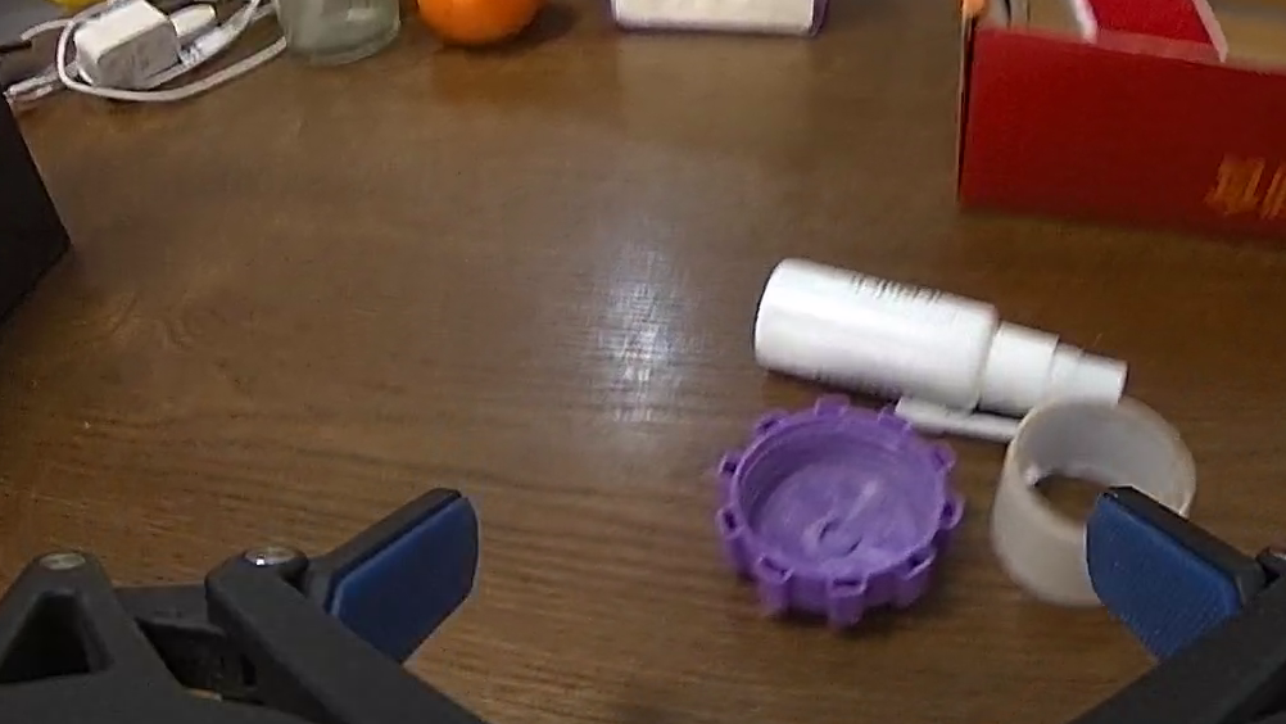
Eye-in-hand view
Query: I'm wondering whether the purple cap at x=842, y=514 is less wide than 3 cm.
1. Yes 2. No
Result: 2
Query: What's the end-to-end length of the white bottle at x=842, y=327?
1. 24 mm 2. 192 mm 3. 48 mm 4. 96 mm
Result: 4
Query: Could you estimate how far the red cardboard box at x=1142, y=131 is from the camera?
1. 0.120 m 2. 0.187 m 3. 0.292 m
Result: 3
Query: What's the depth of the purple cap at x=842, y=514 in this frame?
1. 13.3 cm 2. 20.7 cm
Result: 2
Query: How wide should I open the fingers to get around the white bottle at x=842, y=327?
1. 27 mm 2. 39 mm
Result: 1
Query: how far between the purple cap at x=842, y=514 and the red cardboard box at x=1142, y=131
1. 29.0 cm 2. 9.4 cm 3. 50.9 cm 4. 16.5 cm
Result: 4
